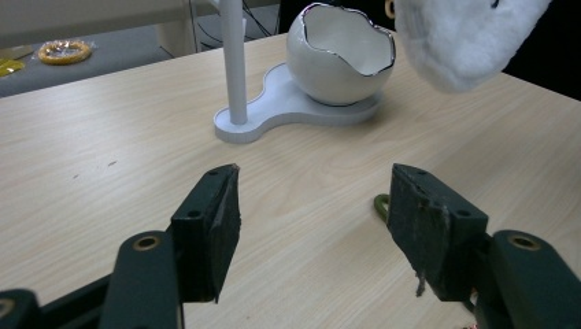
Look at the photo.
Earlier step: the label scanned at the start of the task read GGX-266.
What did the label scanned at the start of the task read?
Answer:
It read GGX-266.
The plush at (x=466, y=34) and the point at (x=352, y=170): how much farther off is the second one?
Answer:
11.5 centimeters
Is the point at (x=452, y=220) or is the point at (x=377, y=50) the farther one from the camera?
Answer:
the point at (x=377, y=50)
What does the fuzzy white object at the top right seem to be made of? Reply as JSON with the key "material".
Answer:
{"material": "plush fabric"}
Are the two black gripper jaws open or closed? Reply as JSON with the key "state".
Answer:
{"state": "open"}
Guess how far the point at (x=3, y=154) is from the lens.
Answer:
29.8 centimeters
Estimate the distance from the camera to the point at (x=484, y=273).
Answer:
6.6 centimeters
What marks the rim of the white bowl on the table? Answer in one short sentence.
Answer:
The rim is jagged and edged with a shiny silver line.
